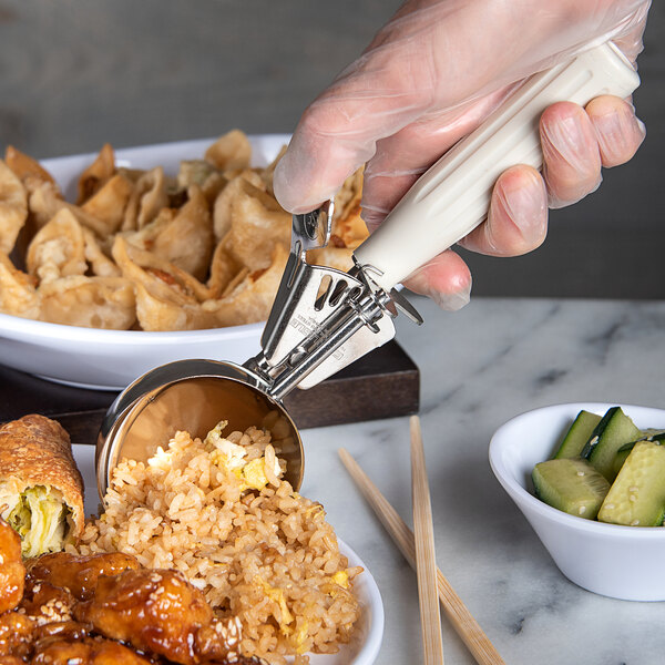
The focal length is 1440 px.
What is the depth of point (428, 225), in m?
0.459
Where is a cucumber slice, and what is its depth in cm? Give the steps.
Location: (571, 486)
Edge pixels: (533, 471), (602, 499)
Apparent size = √((602 − 533)² + (499 − 471)²) = 74 px
Physical size ≈ 2.4 cm
Distance from the camera = focal length × physical size ÷ apparent size = 1440 × 2.4 ÷ 74 = 46.7 cm
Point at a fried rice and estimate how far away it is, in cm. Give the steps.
Location: (235, 540)
Edge pixels: (124, 460), (353, 626)
Apparent size = √((353 − 124)² + (626 − 460)²) = 283 px
Physical size ≈ 9.0 cm
Distance from the camera = focal length × physical size ÷ apparent size = 1440 × 9.0 ÷ 283 = 45.8 cm
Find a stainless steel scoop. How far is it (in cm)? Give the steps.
Location: (354, 296)
Edge pixels: (101, 495), (620, 52)
Apparent size = √((620 − 101)² + (495 − 52)²) = 682 px
Physical size ≈ 22.2 cm
Distance from the camera = focal length × physical size ÷ apparent size = 1440 × 22.2 ÷ 682 = 46.9 cm
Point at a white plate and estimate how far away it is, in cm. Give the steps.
Location: (360, 587)
Edge pixels: (74, 457), (382, 634)
Apparent size = √((382 − 74)² + (634 − 457)²) = 355 px
Physical size ≈ 10.7 cm
Distance from the camera = focal length × physical size ÷ apparent size = 1440 × 10.7 ÷ 355 = 43.4 cm
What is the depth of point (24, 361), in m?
0.586
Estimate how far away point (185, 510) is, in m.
0.462
